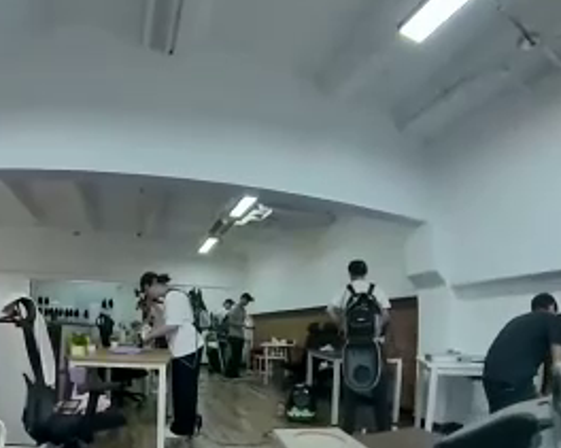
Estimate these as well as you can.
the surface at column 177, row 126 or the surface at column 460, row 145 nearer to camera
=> Should be the surface at column 177, row 126.
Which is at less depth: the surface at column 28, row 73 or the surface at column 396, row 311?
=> The surface at column 28, row 73, I think.
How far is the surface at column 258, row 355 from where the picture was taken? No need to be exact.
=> 5.5 metres, roughly.
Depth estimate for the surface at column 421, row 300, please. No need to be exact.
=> That's 3.6 metres.
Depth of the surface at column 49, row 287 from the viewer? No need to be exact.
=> Approximately 4.3 metres.
